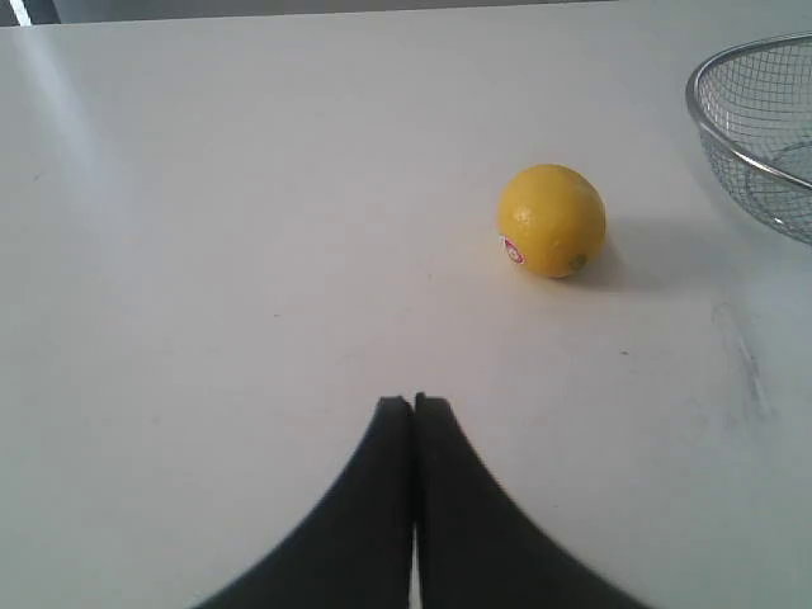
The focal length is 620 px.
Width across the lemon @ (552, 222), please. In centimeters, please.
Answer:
approx. 5.4 centimeters
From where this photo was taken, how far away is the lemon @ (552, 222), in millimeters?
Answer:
approx. 308 millimeters
